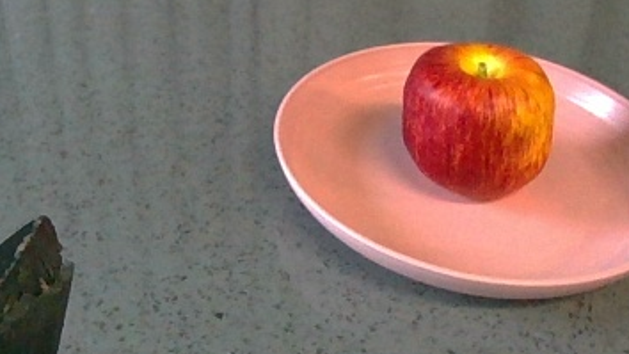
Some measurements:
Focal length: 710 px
<question>How deep is the apple relative to the fingertips, in the gripper's pointing direction in centimeters? A rough figure will do.</question>
<answer>18</answer>
<question>How far would the fingers have to move in a straight line to touch the plate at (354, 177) in centimeters? A rough figure will do.</question>
<answer>25</answer>
<question>Right or left: which way to slide the gripper toward the apple?</question>
<answer>right</answer>
